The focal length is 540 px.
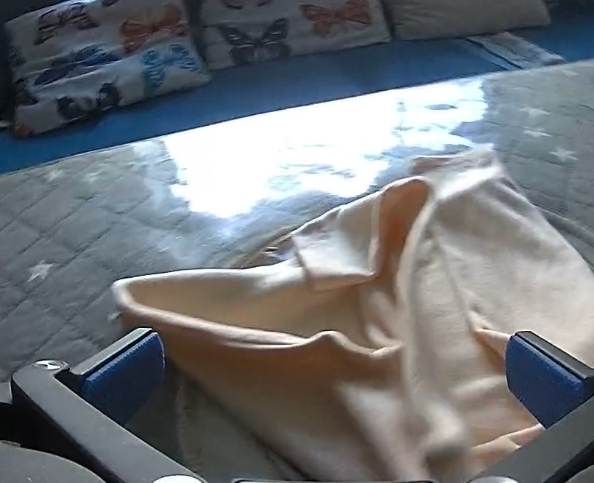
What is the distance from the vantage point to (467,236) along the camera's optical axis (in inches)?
14.51

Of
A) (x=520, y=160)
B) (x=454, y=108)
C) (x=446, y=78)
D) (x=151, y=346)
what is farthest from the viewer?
(x=446, y=78)

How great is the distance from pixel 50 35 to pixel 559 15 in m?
1.829

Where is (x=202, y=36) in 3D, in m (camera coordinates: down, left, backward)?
(-0.645, 0.308, -1.614)

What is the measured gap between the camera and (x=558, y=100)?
20.87 inches

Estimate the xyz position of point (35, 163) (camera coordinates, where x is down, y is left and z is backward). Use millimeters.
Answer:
(-188, 669, -1258)

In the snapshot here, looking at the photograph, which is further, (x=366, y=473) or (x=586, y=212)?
(x=586, y=212)

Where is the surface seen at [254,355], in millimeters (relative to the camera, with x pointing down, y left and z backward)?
(61, 23, -284)

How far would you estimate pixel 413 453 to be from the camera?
239 mm

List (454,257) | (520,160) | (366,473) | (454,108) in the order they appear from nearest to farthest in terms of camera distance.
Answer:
(366,473), (454,257), (520,160), (454,108)

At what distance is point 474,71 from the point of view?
4.741 ft

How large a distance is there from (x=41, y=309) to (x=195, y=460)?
0.176 meters

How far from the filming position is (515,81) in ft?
1.893

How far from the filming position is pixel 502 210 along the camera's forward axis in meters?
0.369

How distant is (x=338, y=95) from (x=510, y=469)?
1380 mm

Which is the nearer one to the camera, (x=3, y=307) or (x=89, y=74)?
(x=3, y=307)

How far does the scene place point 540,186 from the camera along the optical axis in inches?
16.14

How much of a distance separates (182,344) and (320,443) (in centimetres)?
9.6

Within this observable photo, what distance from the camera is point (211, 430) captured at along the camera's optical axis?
0.273 meters

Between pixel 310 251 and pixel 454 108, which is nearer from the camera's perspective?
pixel 310 251

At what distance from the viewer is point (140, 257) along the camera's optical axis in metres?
0.394

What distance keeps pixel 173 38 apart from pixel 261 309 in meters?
1.463

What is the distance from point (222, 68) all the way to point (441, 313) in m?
1.467
